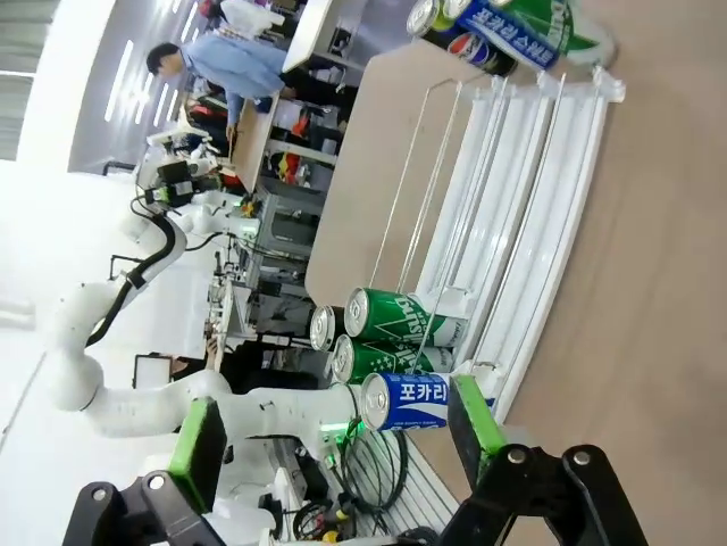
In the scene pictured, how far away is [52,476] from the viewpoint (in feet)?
7.270

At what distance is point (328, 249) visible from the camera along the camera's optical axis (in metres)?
0.919

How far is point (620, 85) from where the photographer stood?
0.991ft

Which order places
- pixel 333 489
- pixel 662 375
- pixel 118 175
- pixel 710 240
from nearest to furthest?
pixel 710 240 < pixel 662 375 < pixel 333 489 < pixel 118 175

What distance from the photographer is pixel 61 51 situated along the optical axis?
2889 mm

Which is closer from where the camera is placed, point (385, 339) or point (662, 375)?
point (662, 375)

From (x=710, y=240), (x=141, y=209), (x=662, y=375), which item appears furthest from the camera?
(x=141, y=209)

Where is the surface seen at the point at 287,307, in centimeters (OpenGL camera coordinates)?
(-64.6, -22.1, -349.4)

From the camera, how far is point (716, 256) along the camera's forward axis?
0.224 meters

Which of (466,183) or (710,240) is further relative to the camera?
(466,183)

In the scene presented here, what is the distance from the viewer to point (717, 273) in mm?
222

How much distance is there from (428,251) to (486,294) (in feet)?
0.442

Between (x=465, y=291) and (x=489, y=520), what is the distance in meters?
0.398

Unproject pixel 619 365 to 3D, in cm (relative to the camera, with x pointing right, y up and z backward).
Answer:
(21.3, -6.9, -29.1)

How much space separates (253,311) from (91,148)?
277.9 centimetres

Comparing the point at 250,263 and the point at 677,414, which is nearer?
the point at 677,414

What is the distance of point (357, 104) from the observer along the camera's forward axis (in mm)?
918

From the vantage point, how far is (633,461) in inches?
10.15

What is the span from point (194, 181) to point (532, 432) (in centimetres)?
66.8

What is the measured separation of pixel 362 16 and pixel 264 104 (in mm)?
2540

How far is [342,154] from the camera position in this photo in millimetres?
948

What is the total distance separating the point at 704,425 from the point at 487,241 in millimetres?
305

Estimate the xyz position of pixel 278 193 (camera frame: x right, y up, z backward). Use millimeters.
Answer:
(-538, 560, -2555)
